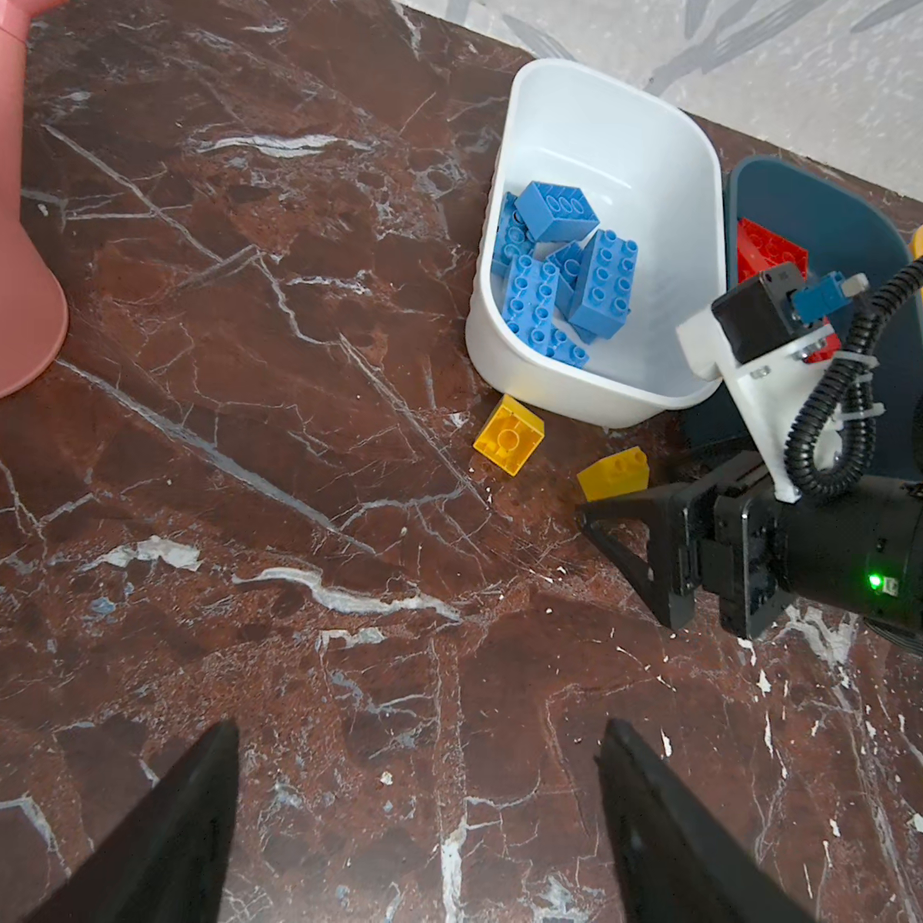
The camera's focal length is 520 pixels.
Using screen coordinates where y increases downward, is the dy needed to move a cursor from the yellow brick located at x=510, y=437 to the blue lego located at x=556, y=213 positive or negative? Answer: negative
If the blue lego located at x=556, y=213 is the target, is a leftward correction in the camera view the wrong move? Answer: yes
